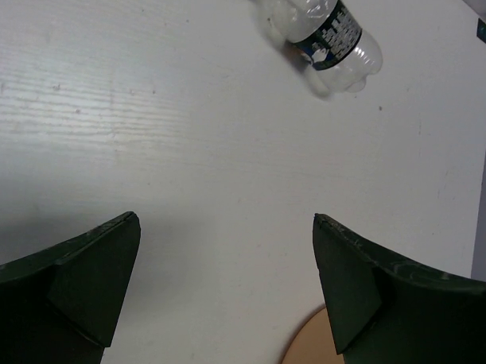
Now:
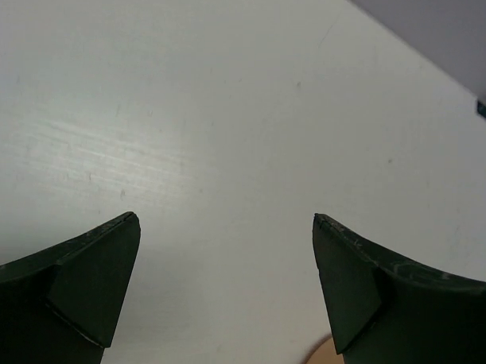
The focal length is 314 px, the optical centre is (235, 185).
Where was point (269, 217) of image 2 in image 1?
[242, 200]
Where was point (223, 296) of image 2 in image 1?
[195, 301]
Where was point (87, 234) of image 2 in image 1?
on the gripper
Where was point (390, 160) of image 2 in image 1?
[381, 108]
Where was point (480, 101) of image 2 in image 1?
[481, 19]
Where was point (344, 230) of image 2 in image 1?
on the gripper
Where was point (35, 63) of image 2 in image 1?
out of view
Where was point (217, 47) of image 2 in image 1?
out of view
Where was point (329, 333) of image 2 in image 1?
[316, 308]
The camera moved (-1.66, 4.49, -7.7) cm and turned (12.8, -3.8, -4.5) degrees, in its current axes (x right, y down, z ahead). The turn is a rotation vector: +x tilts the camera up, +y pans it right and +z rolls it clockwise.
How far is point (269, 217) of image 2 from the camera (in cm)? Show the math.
In image 1: (242, 200)
Lens distortion: small
Without the rotation = (242, 200) rotated by (-12.8, 3.8, 4.5) degrees = (260, 274)
Disparity in y = 274 - 217 = 57 px
Pixels from centre = 274 - 185 = 89 px
Depth = (focal length * move down - pixels from centre * move ahead) / disparity = (314 * 4.49 - 89 * (-7.7)) / 57 = (1409.86 - (-685.3)) / 57 = 2095.16 / 57 = 36.8 cm
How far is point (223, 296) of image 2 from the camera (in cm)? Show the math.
In image 1: (195, 301)
Lens distortion: small
Without the rotation = (195, 301) rotated by (-12.8, 3.8, 4.5) degrees = (200, 385)
Disparity in y = 385 - 296 = 89 px
Pixels from centre = 385 - 185 = 200 px
Depth = (focal length * move down - pixels from centre * move ahead) / disparity = (314 * 4.49 - 200 * (-7.7)) / 89 = (1409.86 - (-1540)) / 89 = 2949.86 / 89 = 33.1 cm
